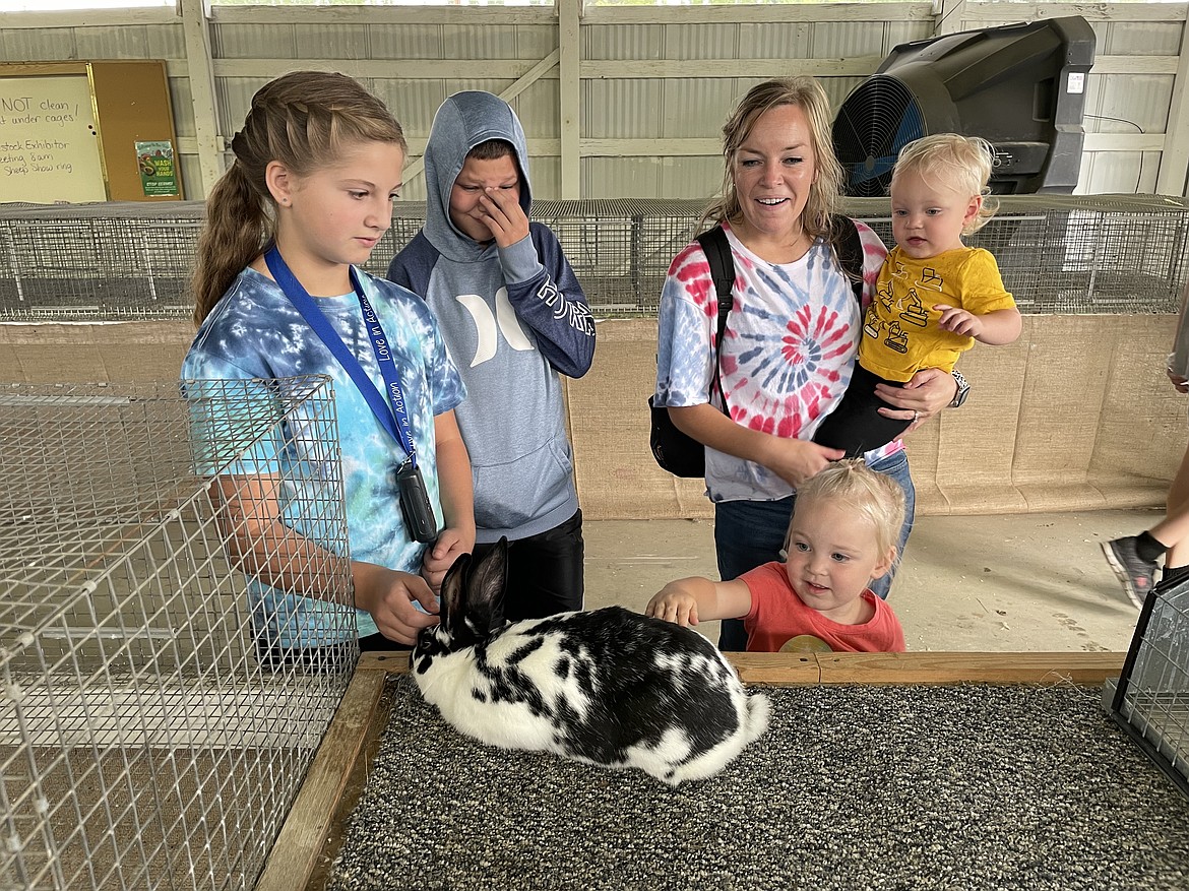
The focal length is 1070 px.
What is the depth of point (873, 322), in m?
1.630
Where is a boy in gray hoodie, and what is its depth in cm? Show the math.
Pixel: (505, 344)
Opposite edges: (466, 91), (548, 612)
Apparent size = √((548 − 466)² + (612 − 91)²) = 527 px
Physical size ≈ 80.9 cm
Depth = focal length × physical size / apparent size = 1070 × 80.9 / 527 = 164.3 cm
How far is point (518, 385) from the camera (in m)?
1.652
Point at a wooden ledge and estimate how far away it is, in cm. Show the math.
Pixel: (892, 671)
Opposite edges: (357, 671), (1118, 671)
Apparent size = 1118 − 357 = 761 px
Physical size ≈ 84.8 cm
Depth = focal length × physical size / apparent size = 1070 × 84.8 / 761 = 119.2 cm
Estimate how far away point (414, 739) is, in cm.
108.8
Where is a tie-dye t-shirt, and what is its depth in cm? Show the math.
Pixel: (363, 440)
Opposite edges: (320, 297), (366, 632)
Apparent size = √((366 − 320)² + (632 − 297)²) = 338 px
Physical size ≈ 39.9 cm
Depth = focal length × physical size / apparent size = 1070 × 39.9 / 338 = 126.3 cm
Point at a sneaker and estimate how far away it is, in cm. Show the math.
Pixel: (1130, 568)
Opposite edges: (1116, 538), (1142, 608)
Apparent size = √((1142 − 1116)² + (608 − 538)²) = 75 px
Physical size ≈ 13.1 cm
Depth = focal length × physical size / apparent size = 1070 × 13.1 / 75 = 186.9 cm
